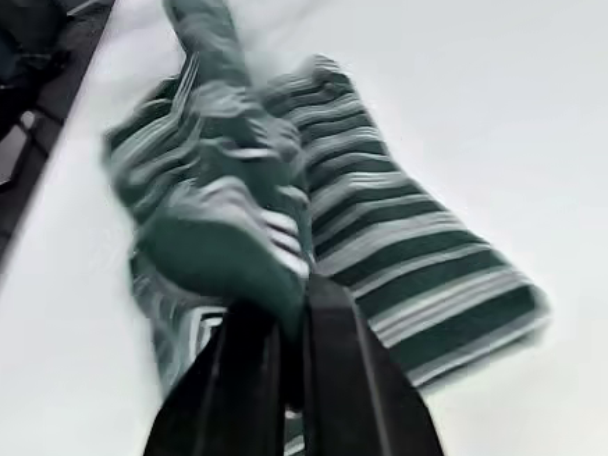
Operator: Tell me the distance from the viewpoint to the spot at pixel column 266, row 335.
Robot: About 0.069 m.
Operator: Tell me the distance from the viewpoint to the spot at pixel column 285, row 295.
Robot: About 0.074 m.
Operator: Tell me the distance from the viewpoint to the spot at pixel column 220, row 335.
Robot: About 0.069 m.
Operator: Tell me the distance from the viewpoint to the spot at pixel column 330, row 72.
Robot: About 0.273 m.
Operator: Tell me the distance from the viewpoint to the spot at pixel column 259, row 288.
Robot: About 0.075 m.
